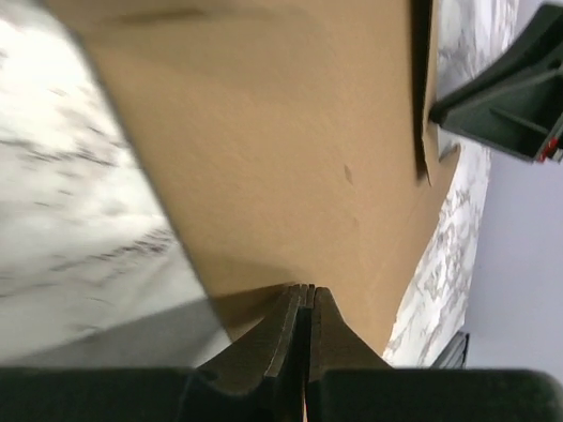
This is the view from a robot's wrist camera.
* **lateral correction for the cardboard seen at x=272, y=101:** left
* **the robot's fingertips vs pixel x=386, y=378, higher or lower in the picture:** higher
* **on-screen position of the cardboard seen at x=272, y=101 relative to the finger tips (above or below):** above
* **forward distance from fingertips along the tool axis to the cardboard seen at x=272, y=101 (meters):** 0.05
